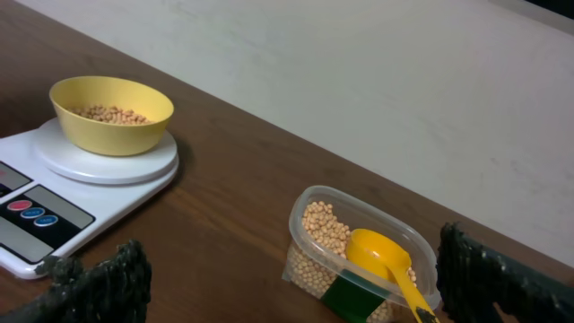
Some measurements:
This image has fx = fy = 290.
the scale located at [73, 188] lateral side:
Left.
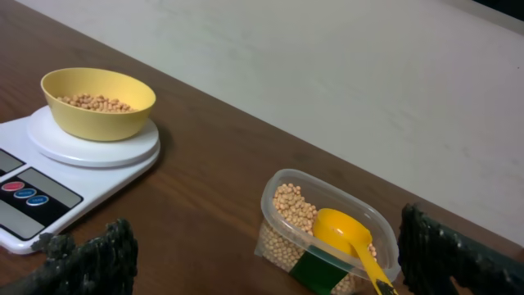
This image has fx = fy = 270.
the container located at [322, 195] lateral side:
Right.
